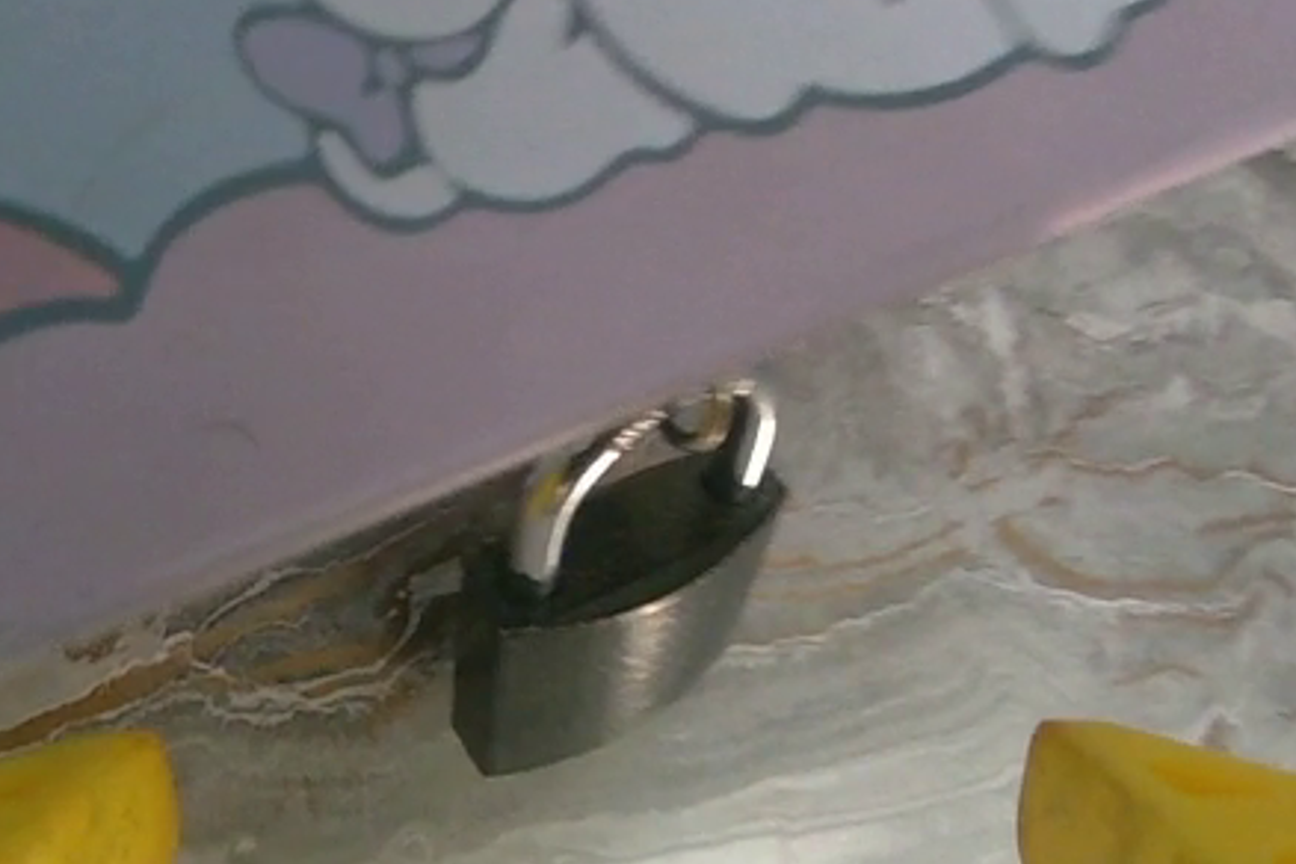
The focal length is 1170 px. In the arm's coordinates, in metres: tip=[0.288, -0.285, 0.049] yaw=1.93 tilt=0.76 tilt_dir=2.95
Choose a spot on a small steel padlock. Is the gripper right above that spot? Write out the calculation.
Small steel padlock: at (608, 605)
Going straight down, the gripper lands at: (504, 759)
Gap right in the picture ≈ 0.003 m
Gap up in the picture ≈ 0.015 m
Picture right, in the arm's axes = (cos(yaw), sin(yaw)) = (cos(1.93), sin(1.93)) = (-0.352, 0.936)
Picture up, in the arm's axes = (-sin(yaw), cos(yaw)) = (-0.936, -0.352)
Move = gap right · picture right + gap up · picture up = 0.003 · (-0.352, 0.936) + 0.015 · (-0.936, -0.352) = (-0.015, -0.002) m
Goal = tip + move = (0.288, -0.285) + (-0.015, -0.002) = (0.273, -0.287) m
Distance to move = √((-0.015)² + (-0.002)²) = 0.015 m
Lined up (within 0.02 m)? 0.015 < 0.02, so yes
